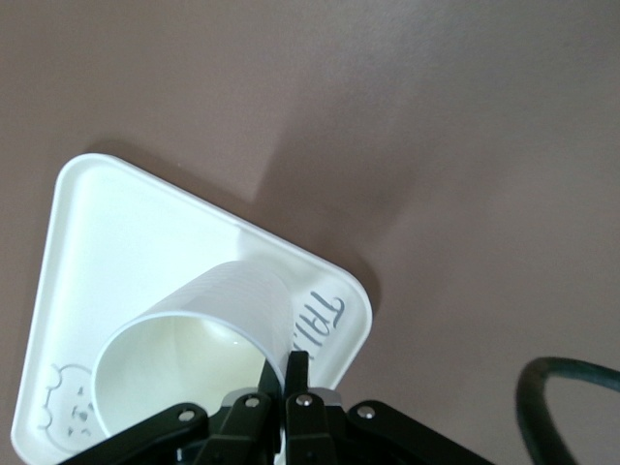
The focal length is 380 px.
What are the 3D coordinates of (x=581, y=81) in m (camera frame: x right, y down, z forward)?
(0.134, -0.076, 0.184)

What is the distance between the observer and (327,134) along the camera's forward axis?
213 mm

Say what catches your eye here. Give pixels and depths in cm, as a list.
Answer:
- tray [116, 223]: 25.1 cm

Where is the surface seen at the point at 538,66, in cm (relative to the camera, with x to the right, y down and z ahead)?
(11.3, -8.4, 18.5)

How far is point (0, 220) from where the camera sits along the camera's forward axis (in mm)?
272

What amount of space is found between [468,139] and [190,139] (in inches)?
6.34

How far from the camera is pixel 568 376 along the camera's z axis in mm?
232

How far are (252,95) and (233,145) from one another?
31 millimetres

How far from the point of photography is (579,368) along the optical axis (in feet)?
0.752

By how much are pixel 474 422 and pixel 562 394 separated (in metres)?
0.058

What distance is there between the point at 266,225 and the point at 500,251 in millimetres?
140

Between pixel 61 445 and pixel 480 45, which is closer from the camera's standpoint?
pixel 480 45

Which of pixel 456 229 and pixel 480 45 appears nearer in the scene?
pixel 480 45

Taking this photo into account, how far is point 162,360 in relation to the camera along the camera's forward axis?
0.196 metres

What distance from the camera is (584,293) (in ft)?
0.707

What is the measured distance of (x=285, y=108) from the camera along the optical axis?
0.213 m

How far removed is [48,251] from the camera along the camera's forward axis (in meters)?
0.260

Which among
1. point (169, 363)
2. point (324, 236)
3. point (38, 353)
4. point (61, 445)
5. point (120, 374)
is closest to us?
point (120, 374)
